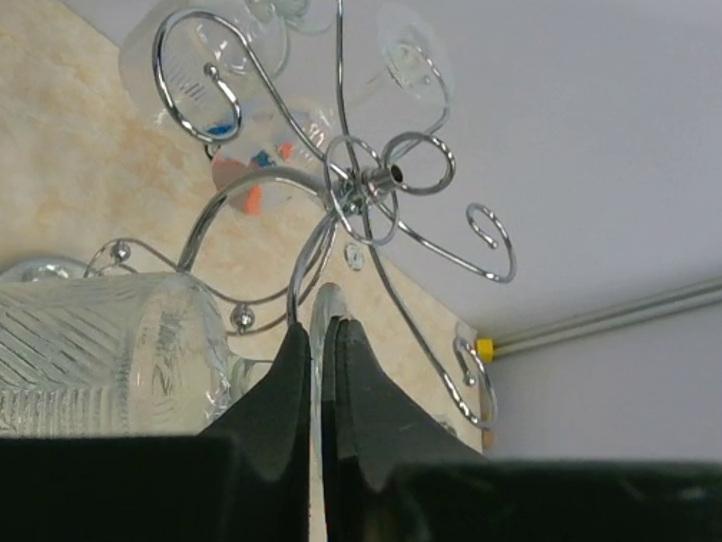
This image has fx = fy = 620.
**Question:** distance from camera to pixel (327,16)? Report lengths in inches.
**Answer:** 11.4 in or so.

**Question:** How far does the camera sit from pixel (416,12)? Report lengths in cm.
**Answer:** 59.7 cm, roughly.

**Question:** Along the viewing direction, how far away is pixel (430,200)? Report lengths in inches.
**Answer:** Pixel (430,200) sits about 32.3 in away.

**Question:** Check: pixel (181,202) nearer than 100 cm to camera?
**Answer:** Yes.

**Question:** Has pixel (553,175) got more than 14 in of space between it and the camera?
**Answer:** Yes.

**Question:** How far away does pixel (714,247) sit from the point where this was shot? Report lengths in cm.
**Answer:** That's 87.5 cm.

